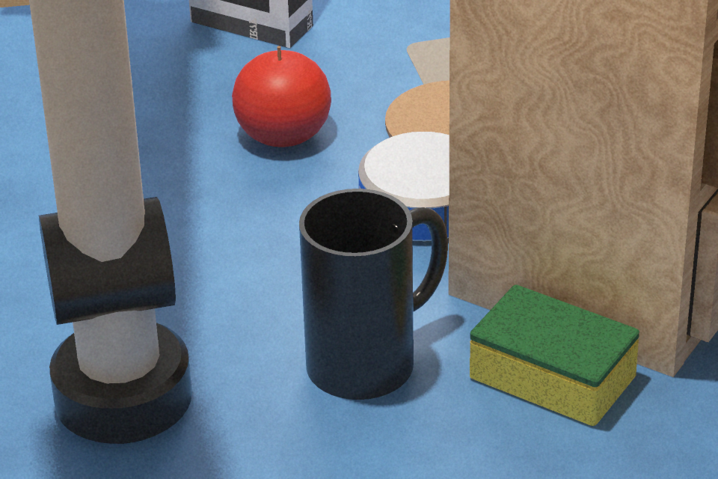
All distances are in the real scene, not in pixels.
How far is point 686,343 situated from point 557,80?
7.43 inches

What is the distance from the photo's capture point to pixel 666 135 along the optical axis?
1141 millimetres

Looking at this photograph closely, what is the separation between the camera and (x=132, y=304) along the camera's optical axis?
115.1 centimetres

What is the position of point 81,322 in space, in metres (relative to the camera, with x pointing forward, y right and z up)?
(1.170, -0.157, -0.047)

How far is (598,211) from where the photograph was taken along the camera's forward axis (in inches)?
47.14

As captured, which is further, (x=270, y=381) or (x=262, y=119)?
(x=262, y=119)

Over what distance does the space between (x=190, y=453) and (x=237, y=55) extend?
0.433 m

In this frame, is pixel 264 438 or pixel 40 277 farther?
pixel 40 277

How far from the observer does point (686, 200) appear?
115.7 centimetres

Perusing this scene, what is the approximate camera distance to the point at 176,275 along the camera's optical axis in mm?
1325

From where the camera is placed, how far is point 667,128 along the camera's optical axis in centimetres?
113.8

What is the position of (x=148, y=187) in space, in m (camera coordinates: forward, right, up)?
(1.403, -0.143, 0.035)

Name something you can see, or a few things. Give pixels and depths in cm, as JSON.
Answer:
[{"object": "mug", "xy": [363, 290], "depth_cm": 117.6}]

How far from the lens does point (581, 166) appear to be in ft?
3.892

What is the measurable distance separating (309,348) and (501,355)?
114mm

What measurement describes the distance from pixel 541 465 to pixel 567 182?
164mm

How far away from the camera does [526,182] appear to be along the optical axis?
1216 mm
